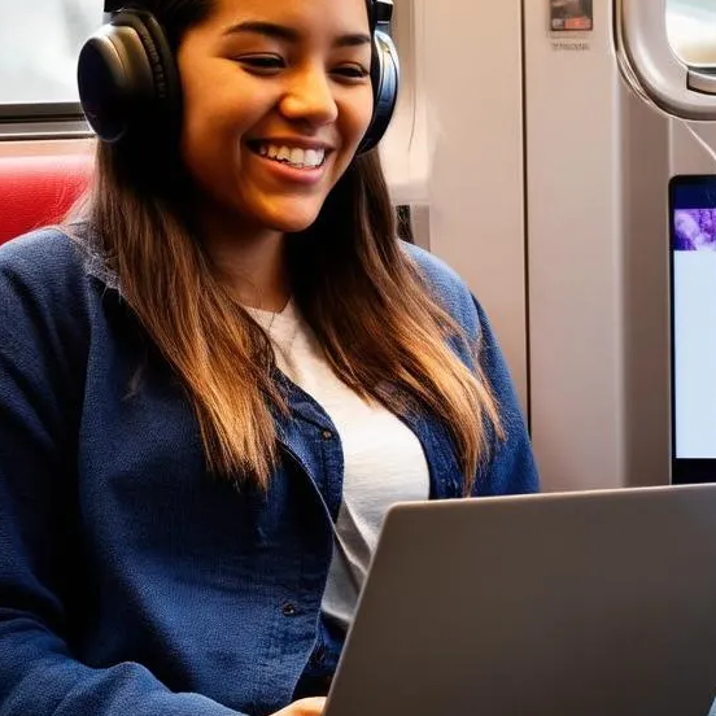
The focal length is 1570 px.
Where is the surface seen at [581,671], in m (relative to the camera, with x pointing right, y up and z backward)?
(0.16, -0.22, -1.13)

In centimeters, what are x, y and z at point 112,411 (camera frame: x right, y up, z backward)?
(-21, -5, -136)

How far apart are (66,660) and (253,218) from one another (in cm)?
45

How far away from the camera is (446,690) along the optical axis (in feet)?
3.52

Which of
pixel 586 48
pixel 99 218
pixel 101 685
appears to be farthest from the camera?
pixel 586 48

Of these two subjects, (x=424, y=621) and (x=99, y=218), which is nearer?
(x=424, y=621)

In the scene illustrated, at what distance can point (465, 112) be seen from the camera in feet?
6.52

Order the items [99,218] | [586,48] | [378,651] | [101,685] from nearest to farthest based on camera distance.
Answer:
[378,651] < [101,685] < [99,218] < [586,48]

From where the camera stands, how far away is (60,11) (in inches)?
79.2

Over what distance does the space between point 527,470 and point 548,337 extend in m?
0.37

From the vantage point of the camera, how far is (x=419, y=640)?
1.03 meters

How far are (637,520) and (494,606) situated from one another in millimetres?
112

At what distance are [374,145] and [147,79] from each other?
0.29 meters

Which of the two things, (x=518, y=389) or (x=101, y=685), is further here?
(x=518, y=389)

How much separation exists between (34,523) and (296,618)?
24 cm

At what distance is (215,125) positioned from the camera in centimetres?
142

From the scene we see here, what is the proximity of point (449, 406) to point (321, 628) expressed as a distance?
26cm

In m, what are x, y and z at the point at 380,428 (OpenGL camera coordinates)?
(0.02, -0.07, -1.50)

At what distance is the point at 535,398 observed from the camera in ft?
6.64

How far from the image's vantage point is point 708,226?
2.02 metres

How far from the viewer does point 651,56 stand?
2032 mm

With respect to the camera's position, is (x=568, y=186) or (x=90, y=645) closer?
(x=90, y=645)

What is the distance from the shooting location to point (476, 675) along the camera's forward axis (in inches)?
42.4
